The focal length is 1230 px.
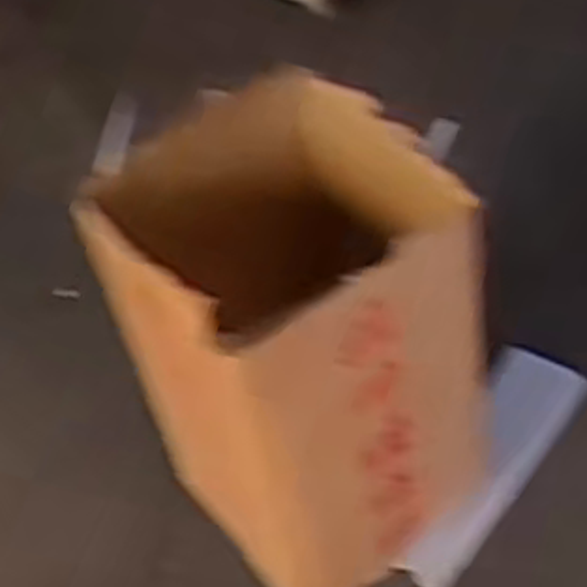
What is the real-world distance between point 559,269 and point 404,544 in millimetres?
397

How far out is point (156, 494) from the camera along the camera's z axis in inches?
63.63

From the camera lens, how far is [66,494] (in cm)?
158.9

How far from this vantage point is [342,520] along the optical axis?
134.6 cm

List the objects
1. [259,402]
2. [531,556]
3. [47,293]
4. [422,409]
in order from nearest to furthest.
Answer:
1. [259,402]
2. [422,409]
3. [531,556]
4. [47,293]

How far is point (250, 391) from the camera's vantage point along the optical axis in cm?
115.3

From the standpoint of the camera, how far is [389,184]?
50.47 inches

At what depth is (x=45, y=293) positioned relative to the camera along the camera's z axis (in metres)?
1.97

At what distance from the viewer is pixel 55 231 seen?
6.495 ft

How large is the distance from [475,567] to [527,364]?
0.916ft

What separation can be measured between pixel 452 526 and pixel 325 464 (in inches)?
12.79

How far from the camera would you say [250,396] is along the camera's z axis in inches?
45.78

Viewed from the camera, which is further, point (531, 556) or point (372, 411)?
point (531, 556)

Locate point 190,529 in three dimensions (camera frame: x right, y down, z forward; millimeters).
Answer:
(-132, 303, 1601)

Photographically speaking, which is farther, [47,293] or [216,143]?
[47,293]

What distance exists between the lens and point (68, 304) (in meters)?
1.97

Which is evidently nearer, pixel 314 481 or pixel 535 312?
pixel 314 481

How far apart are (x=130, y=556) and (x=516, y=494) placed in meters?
0.49

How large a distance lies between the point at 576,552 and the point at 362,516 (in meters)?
0.34

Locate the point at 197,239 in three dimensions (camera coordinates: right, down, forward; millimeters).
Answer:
(-102, -58, 1321)

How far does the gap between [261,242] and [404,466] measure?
0.29 m

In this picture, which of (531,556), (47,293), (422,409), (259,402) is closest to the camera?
(259,402)

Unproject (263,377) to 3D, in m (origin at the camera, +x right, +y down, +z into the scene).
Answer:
(-0.027, 0.078, 1.146)
